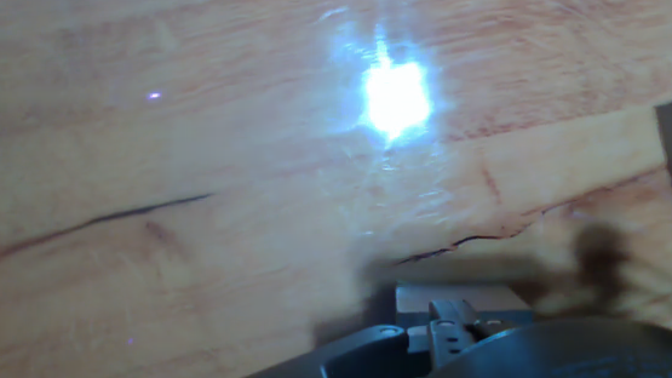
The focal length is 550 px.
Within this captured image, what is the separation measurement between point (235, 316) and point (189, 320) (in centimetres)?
2.5

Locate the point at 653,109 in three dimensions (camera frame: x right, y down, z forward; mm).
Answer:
(167, -42, 283)

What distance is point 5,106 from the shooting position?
31.3cm

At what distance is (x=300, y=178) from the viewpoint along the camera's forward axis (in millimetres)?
299

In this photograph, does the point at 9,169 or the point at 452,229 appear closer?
the point at 452,229

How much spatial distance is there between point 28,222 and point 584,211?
30.3cm

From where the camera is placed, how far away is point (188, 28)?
0.996ft

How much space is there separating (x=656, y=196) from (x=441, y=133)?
4.64 inches

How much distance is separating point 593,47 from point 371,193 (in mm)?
140

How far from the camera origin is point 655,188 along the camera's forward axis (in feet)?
0.93

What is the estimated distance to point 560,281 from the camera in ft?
0.95

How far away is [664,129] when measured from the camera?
27.9 cm

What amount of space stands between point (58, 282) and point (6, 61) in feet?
0.41

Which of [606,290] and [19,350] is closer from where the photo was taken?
[606,290]

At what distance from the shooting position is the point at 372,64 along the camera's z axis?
0.29m

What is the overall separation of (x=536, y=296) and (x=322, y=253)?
11.7 cm

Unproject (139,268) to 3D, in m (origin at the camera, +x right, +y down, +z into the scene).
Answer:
(-0.108, 0.044, 0.307)

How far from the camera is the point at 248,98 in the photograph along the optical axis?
30.1cm

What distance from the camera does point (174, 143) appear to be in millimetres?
305

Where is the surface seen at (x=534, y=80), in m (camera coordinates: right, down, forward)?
(0.106, -0.058, 0.288)
